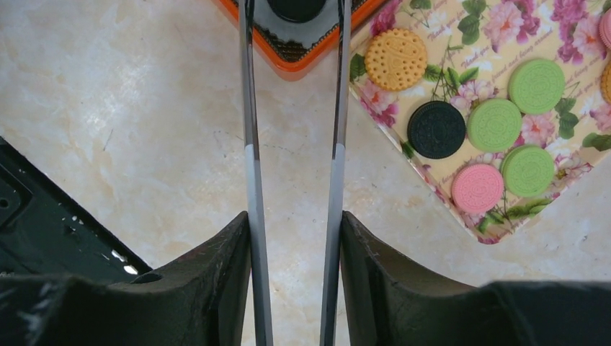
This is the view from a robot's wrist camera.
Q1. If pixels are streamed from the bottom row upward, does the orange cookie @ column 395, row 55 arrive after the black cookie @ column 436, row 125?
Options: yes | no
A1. yes

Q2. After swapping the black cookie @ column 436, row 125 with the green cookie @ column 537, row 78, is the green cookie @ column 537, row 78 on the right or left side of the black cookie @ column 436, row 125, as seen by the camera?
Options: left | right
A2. left

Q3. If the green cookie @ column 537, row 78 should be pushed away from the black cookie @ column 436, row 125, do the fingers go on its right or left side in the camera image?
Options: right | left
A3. left

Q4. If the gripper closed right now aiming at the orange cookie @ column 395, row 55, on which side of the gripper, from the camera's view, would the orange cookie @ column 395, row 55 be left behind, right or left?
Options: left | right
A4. right

